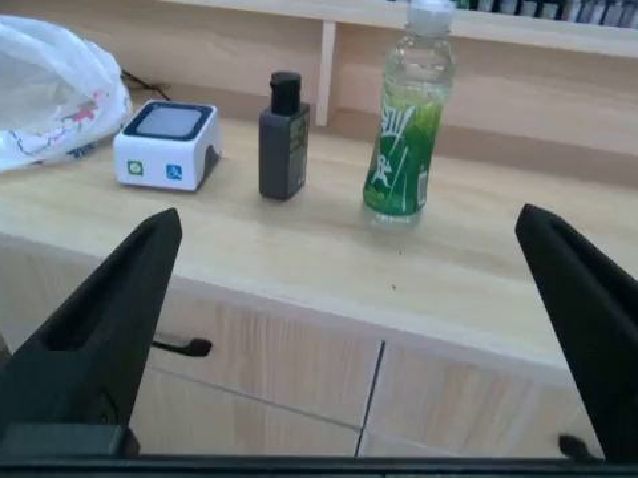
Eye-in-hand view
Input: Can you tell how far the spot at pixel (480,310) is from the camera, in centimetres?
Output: 38.5 centimetres.
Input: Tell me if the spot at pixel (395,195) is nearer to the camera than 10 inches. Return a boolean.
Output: False
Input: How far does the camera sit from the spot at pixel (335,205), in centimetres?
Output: 50.6 centimetres.
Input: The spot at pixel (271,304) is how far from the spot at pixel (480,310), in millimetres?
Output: 184 millimetres.
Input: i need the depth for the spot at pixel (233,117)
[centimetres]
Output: 70.3 centimetres.
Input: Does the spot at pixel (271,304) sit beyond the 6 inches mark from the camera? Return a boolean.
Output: True
